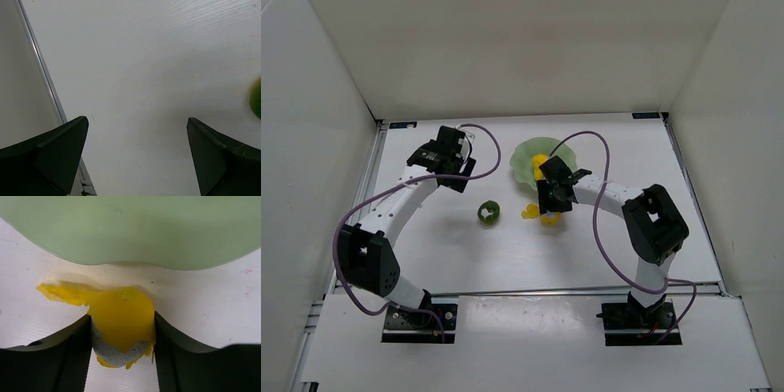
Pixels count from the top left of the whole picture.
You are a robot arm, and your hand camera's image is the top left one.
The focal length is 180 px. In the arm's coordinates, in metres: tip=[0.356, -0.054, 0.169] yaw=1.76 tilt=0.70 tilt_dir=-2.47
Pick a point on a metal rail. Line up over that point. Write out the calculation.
Metal rail: pixel (43, 71)
Going straight down, the gripper lands at: (176, 86)
Gap right in the image ≈ -0.324 m
Gap up in the image ≈ 0.009 m
Image right, in the arm's axes = (cos(yaw), sin(yaw)) = (cos(1.76), sin(1.76)) = (-0.188, 0.982)
Image up, in the arm's axes = (-sin(yaw), cos(yaw)) = (-0.982, -0.188)
Move = gap right · image right + gap up · image up = -0.324 · (-0.188, 0.982) + 0.009 · (-0.982, -0.188) = (0.052, -0.320) m
New position = tip + move = (0.356, -0.054) + (0.052, -0.320) = (0.408, -0.374) m
Distance to move = √(0.052² + (-0.320)²) = 0.324 m
Lined up already (within 0.02 m)? 0.324 ≥ 0.02, so no
